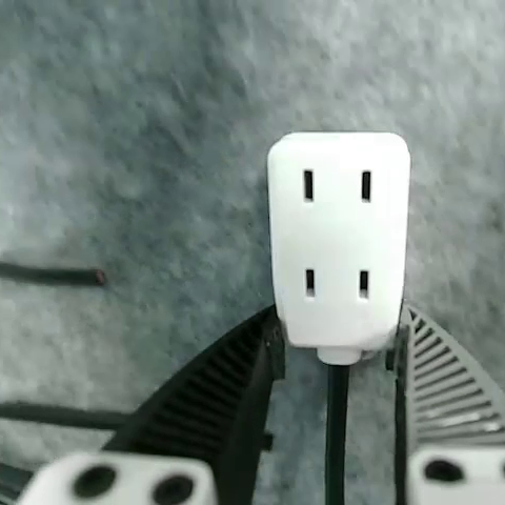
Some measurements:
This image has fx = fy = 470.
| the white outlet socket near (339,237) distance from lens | 11 centimeters |
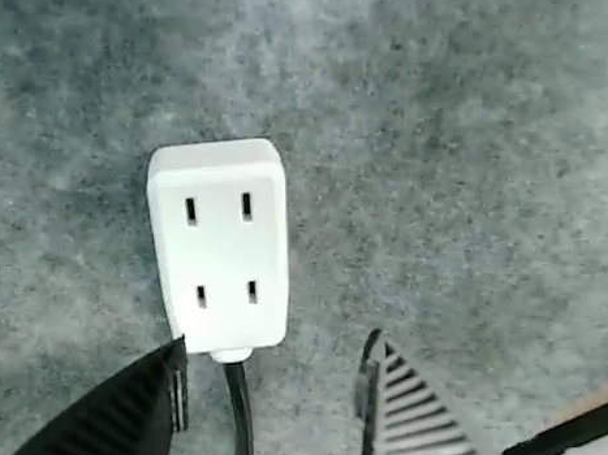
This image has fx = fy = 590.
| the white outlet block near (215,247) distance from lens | 13 centimeters |
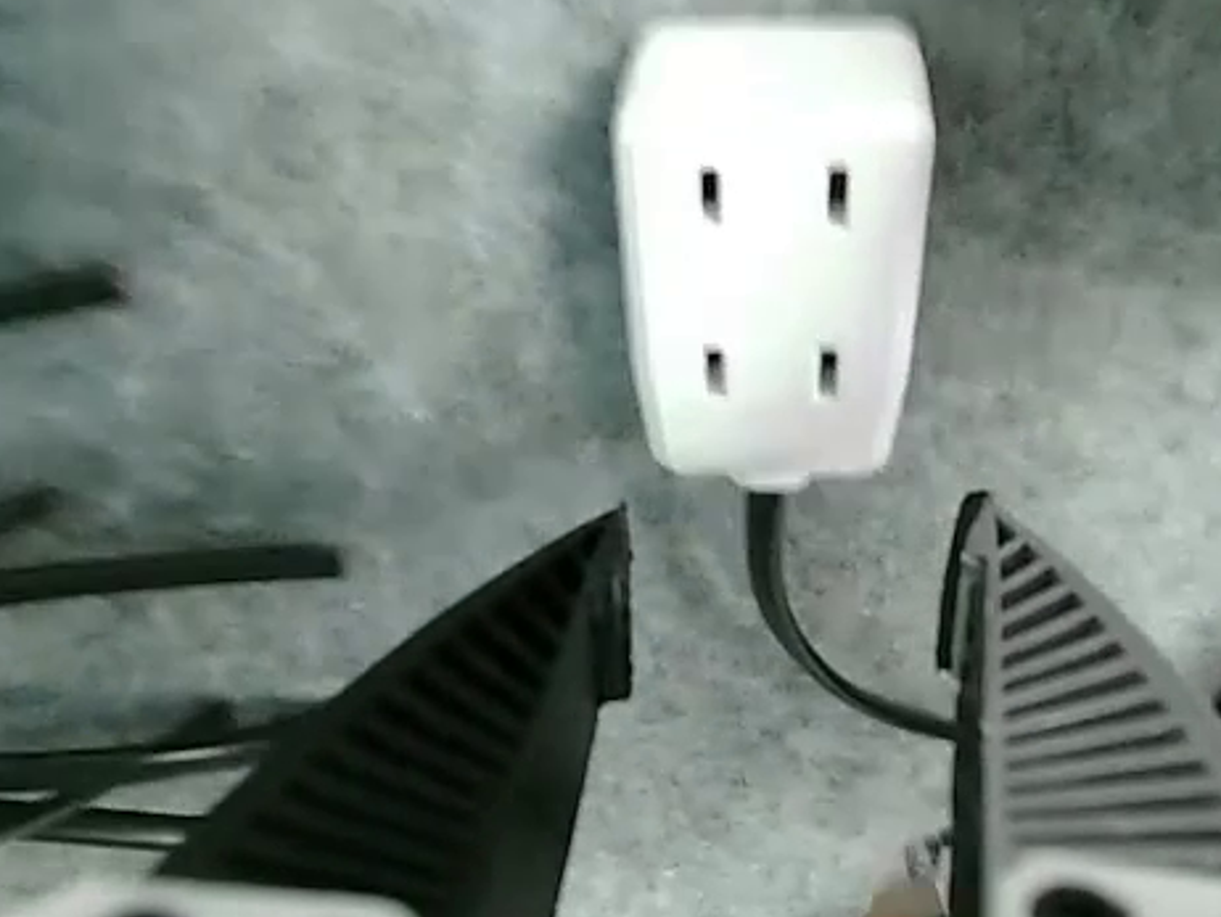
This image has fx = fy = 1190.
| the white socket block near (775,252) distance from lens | 12 centimeters |
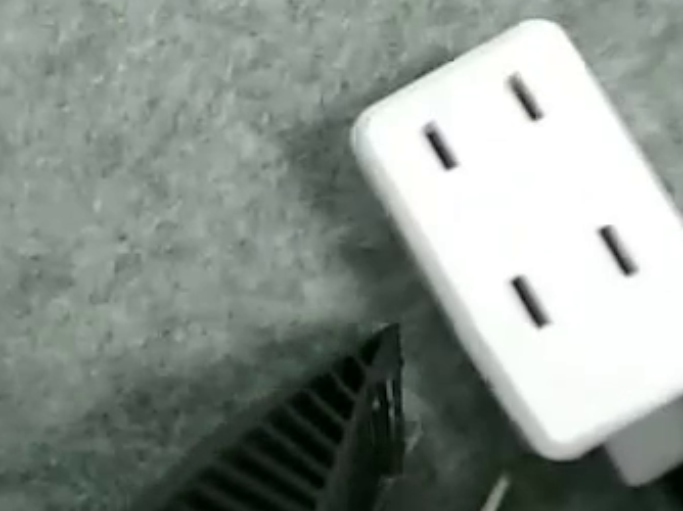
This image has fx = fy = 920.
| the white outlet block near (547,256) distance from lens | 11 centimeters |
